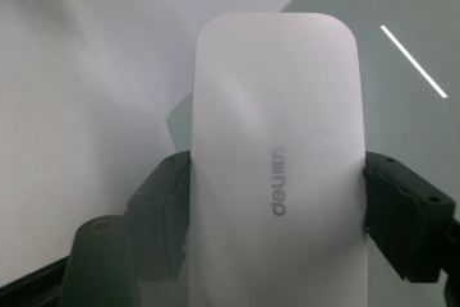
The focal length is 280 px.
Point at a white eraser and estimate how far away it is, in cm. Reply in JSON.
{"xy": [279, 239], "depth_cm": 7.7}
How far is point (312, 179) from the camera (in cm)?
8.3
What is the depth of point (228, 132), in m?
0.089
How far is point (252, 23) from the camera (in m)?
0.101
